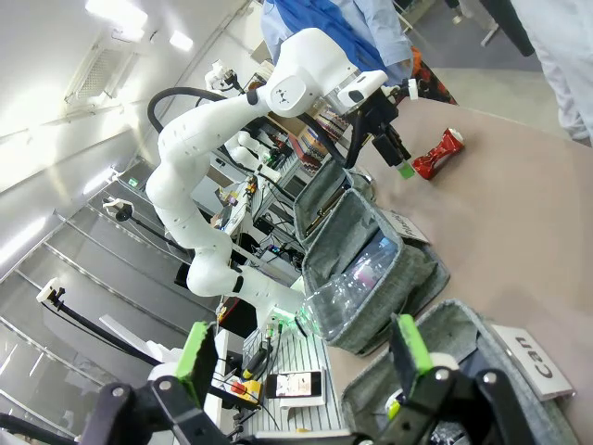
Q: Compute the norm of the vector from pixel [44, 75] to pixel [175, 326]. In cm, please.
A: 337.3 centimeters
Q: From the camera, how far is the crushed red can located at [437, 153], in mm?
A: 656 millimeters
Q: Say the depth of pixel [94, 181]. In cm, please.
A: 411.4 centimeters
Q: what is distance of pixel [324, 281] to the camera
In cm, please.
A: 77.2 centimeters
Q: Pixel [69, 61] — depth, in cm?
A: 178.1 centimeters
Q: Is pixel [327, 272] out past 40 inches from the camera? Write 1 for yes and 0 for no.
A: 0
